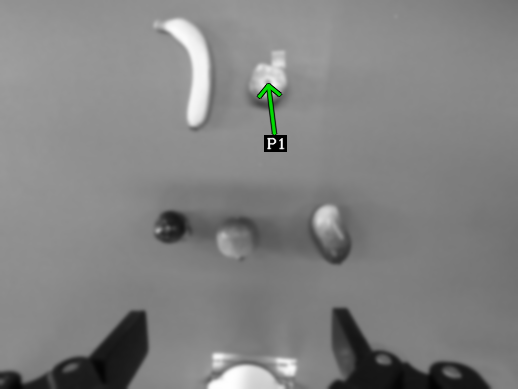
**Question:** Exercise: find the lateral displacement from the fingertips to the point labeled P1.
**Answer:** Looks like 1 in right.

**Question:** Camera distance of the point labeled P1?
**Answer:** Approximately 21 in.

